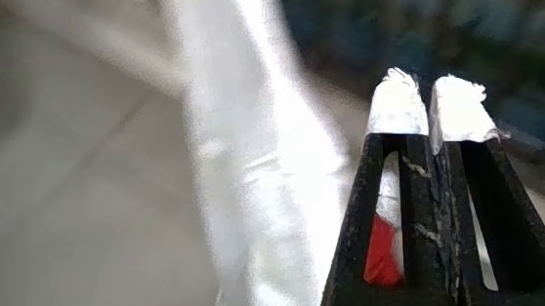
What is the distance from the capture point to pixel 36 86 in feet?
6.157

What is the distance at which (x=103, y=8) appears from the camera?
1.885 m

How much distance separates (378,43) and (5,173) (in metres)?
1.041

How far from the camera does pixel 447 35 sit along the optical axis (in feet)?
3.613

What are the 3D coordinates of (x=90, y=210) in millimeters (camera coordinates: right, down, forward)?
(-433, 137, 1643)

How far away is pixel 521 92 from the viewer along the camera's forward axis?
42.51 inches

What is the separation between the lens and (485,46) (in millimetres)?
1062

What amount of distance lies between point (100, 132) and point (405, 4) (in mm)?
959

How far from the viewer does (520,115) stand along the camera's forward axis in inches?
44.28

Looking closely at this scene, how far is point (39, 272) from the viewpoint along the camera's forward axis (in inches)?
62.13

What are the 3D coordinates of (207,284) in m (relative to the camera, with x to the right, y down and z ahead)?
(-0.138, 0.291, 1.482)

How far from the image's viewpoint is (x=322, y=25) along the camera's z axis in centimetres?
133.3

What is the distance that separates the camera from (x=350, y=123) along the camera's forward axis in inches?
52.64

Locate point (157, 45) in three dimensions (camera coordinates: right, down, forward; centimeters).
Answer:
(-31.4, -30.6, 184.1)

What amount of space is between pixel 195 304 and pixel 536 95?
0.859m
